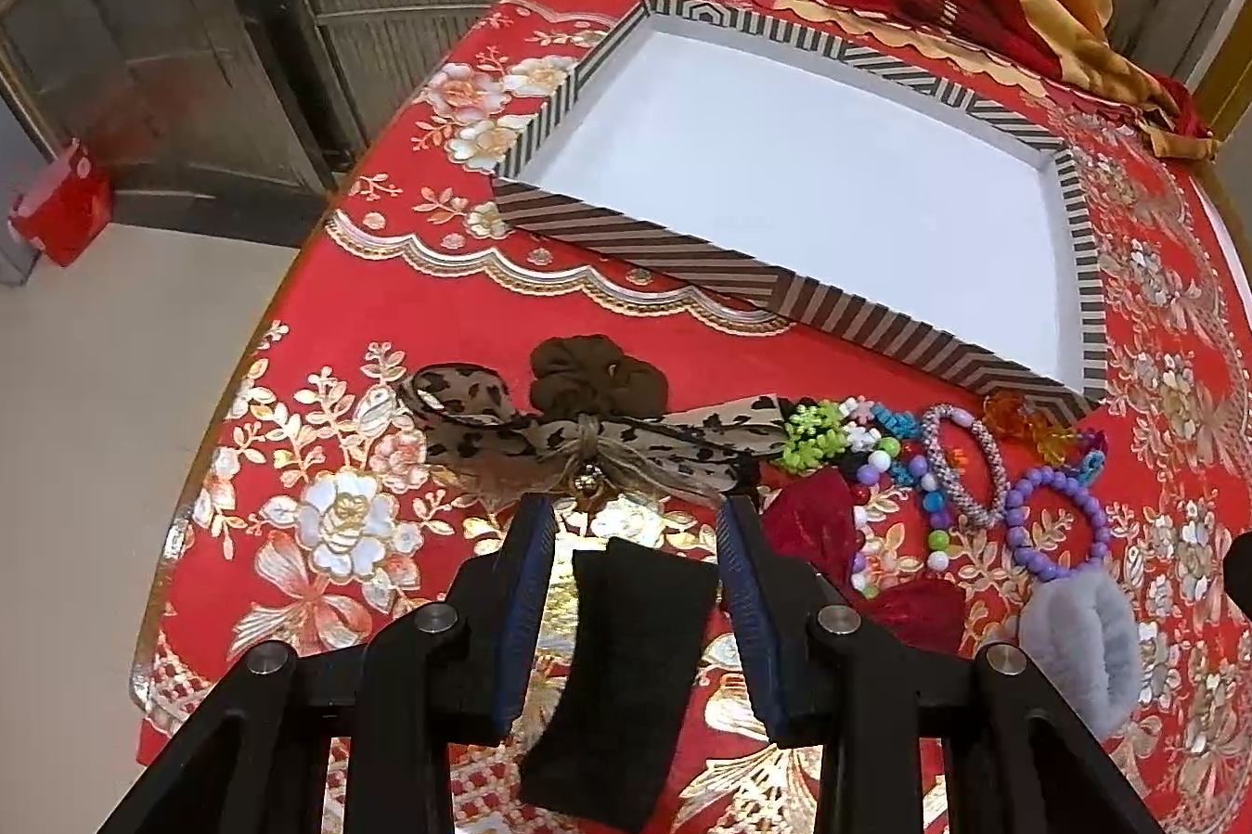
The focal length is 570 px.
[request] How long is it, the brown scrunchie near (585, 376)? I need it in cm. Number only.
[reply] 5.2
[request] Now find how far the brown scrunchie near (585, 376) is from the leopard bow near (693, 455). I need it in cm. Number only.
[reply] 5.1
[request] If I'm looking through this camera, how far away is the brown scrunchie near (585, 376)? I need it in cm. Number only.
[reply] 21.6
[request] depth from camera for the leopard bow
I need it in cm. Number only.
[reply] 21.5
